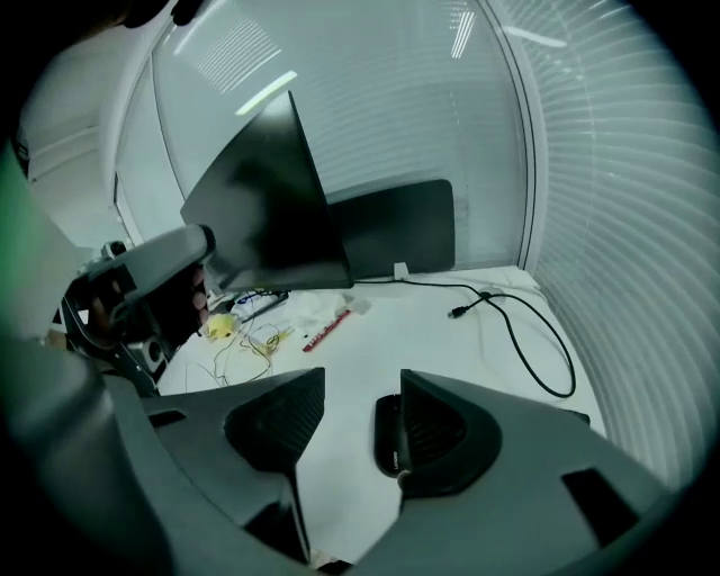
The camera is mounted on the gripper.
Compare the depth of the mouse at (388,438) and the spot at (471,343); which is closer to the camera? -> mouse at (388,438)
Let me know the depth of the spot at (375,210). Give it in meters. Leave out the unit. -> 0.387
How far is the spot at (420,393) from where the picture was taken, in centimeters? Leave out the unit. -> 7.5
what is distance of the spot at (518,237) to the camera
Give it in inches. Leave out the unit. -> 14.0
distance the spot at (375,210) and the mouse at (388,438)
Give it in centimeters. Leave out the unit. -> 42.7
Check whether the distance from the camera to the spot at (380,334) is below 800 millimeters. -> yes
